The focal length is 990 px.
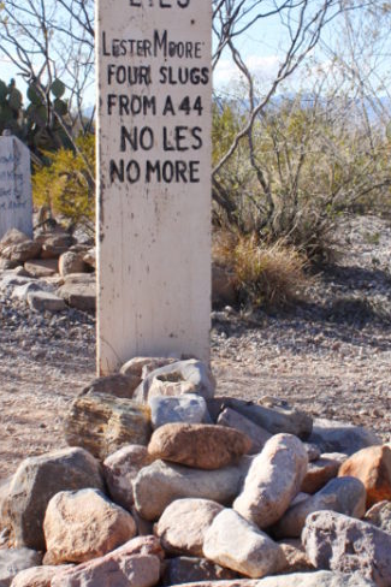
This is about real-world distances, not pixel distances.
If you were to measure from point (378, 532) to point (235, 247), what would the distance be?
582cm

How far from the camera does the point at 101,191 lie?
15.6ft

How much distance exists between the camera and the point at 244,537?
280cm

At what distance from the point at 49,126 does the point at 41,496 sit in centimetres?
1377

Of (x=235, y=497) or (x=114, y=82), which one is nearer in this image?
(x=235, y=497)

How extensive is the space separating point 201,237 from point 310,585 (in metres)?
2.68

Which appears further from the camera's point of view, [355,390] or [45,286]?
[45,286]

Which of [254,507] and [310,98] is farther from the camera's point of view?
[310,98]

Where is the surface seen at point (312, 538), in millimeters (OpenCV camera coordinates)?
(322, 674, 2762)

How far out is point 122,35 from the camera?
464 cm

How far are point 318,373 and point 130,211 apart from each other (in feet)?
6.26

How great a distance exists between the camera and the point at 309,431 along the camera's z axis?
4.00m

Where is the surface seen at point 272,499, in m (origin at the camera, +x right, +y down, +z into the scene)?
(0.23, 0.62, 3.02)

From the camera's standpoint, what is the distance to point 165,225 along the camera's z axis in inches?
190

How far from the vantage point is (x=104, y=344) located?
494cm

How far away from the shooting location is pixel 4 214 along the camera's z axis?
10220 mm

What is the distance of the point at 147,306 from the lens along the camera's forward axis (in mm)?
4896

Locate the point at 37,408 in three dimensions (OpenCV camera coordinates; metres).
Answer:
(-0.83, 0.60, 5.24)

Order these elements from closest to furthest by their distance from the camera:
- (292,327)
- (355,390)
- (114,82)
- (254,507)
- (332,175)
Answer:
(254,507)
(114,82)
(355,390)
(292,327)
(332,175)

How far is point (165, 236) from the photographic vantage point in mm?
4837

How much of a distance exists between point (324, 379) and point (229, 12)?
4109 millimetres

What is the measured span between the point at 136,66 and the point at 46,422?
71.1 inches

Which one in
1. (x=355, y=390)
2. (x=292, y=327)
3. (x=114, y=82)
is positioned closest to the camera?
(x=114, y=82)
